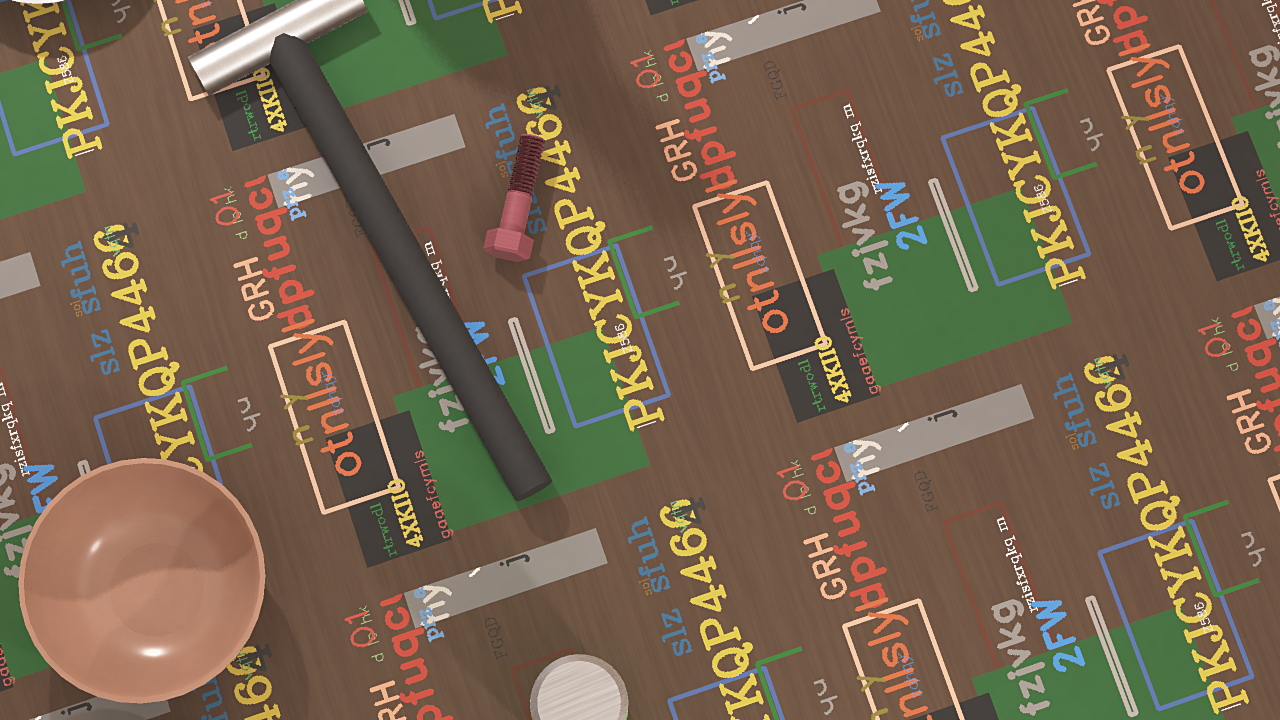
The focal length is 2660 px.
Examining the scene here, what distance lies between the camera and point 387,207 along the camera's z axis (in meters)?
1.600

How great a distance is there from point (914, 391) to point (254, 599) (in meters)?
0.411

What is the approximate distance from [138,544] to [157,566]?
0.018m

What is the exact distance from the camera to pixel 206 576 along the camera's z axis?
157.5cm

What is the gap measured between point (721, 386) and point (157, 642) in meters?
0.367

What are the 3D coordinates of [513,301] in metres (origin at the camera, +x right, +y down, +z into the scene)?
(-0.077, -0.035, 1.614)

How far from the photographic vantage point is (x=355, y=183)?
1602 millimetres

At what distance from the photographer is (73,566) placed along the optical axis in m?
1.565

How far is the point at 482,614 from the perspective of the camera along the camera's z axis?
5.170ft

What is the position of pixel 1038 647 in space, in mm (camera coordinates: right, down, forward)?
(236, 170, 1574)

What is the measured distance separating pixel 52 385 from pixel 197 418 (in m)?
0.090

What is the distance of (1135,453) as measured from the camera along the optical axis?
1598 millimetres

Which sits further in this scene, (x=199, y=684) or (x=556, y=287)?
(x=556, y=287)

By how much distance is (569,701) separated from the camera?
56.41 inches

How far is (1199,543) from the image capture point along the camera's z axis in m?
1.588

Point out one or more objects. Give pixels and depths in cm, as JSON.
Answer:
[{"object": "bowl", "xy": [141, 580], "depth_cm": 157.4}]
